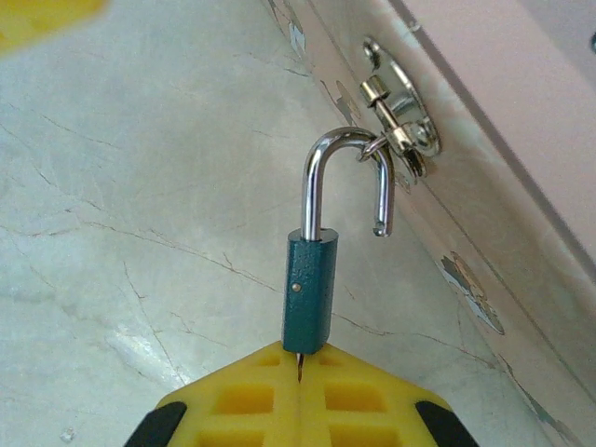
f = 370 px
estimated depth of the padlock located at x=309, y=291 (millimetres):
76
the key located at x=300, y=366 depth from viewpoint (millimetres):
77
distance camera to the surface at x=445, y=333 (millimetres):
125
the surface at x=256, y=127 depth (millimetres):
143
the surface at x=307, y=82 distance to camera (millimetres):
141
